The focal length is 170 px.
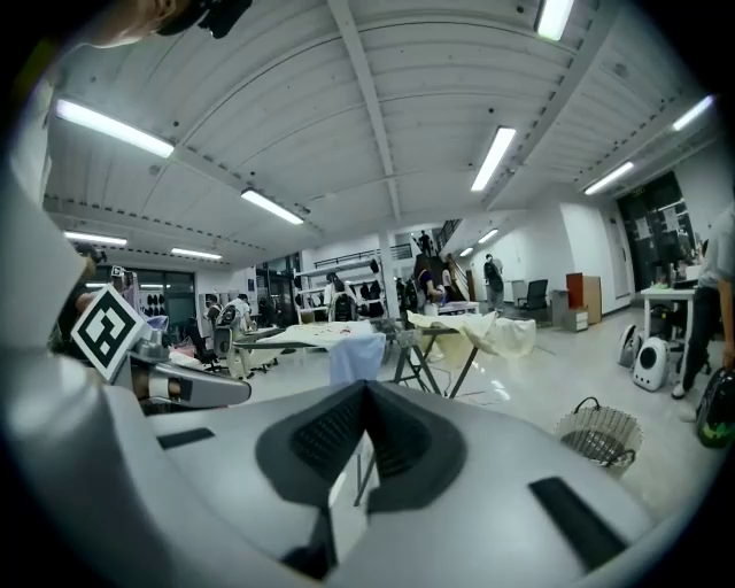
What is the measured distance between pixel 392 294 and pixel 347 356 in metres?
3.265

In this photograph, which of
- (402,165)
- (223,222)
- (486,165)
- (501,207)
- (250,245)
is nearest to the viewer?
(486,165)

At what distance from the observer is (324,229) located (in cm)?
399.7

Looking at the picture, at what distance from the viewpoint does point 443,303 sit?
9.135ft

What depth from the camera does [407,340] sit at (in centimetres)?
57.5

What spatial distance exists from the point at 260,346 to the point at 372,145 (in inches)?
93.80

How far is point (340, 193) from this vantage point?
2.679m

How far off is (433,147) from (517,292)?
4350mm

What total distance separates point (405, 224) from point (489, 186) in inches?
75.47

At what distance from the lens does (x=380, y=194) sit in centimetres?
286.6

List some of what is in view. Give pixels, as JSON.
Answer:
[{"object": "rack", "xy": [431, 350]}, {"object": "basket", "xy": [600, 436]}]

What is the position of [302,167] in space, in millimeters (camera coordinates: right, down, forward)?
(-917, -1739, 1900)

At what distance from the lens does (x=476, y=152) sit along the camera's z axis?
5.840ft

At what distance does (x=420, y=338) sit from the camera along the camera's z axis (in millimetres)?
579

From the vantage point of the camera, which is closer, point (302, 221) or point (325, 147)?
point (325, 147)

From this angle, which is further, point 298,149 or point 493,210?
point 493,210

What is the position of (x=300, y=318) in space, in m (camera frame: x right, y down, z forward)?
(-1.633, 0.495, 3.798)

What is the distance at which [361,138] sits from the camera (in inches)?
62.54
